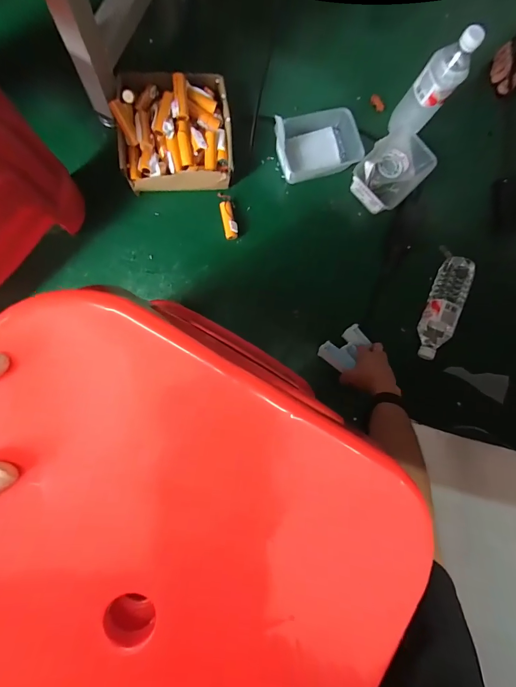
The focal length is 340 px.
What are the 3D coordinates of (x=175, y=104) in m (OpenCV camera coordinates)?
(-0.148, -0.429, 0.609)

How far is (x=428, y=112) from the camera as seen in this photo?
720 millimetres

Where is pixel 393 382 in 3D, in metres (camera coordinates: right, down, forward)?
(0.239, 0.068, 0.601)

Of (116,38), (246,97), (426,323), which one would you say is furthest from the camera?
(246,97)

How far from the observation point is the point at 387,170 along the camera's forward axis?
2.575 ft

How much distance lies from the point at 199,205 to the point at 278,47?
676 millimetres

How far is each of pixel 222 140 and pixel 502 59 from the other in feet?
2.456

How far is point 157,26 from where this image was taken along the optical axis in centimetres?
80.1

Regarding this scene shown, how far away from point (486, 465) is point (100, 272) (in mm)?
694

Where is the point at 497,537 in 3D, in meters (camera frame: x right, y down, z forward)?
(0.264, 0.214, 0.375)

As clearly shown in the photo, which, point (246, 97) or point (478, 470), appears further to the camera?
point (246, 97)

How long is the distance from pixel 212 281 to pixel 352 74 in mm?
824

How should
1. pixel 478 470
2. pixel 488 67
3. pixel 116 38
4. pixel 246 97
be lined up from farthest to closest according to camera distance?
pixel 246 97 > pixel 488 67 > pixel 116 38 > pixel 478 470

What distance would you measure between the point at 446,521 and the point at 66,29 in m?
0.853

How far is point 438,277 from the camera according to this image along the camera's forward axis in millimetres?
762

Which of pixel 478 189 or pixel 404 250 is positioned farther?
pixel 478 189

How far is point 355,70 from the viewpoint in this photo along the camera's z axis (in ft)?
3.263

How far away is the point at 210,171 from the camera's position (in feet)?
2.132

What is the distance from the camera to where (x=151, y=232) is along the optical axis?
2.246 ft

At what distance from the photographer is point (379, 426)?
458 millimetres

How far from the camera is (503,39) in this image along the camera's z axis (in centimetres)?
82.9

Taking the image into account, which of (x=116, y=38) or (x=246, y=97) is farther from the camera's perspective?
(x=246, y=97)

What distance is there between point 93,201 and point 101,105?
0.550 feet
